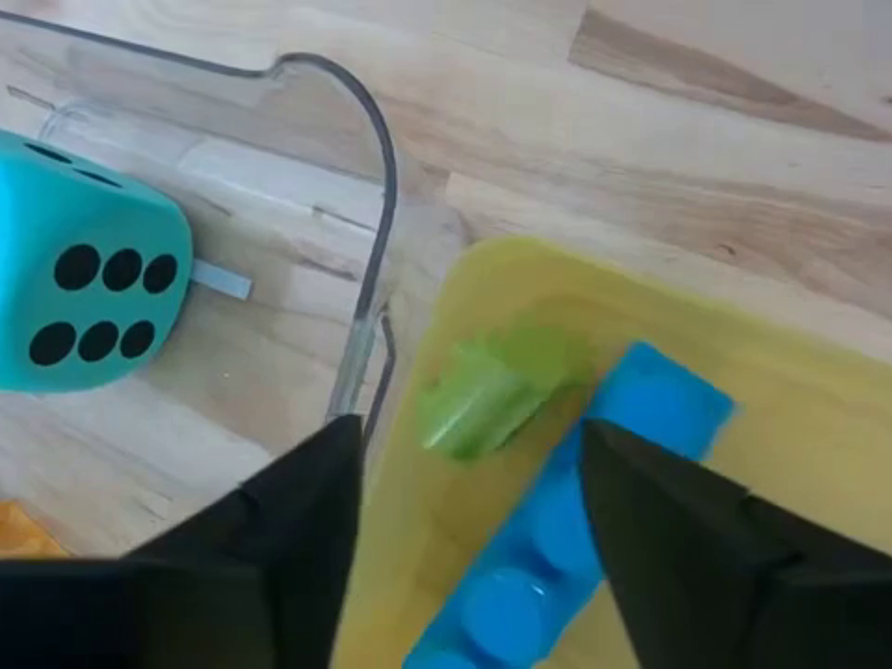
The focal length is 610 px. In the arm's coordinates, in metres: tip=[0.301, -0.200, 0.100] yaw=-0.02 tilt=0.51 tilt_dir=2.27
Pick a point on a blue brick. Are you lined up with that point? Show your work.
Blue brick: pixel (565, 521)
Where the gripper would land: (557, 396)
Error right in the image ≈ 0.010 m
Error up in the image ≈ -0.028 m
Image right, in the arm's axes = (cos(yaw), sin(yaw)) = (cos(-0.02), sin(-0.02)) = (1.000, -0.020)
Image up, in the arm's axes = (-sin(yaw), cos(yaw)) = (0.020, 1.000)
Move = error right × image right + error up × image up = 0.010 × (1.000, -0.020) + (-0.028) × (0.020, 1.000) = (0.009, -0.028) m
New position = tip + move = (0.301, -0.200) + (0.009, -0.028) = (0.310, -0.228) m
Distance to move = √(0.009² + (-0.028)²) = 0.029 m
Lined up (within 0.02 m)? 0.029 ≥ 0.02, so no
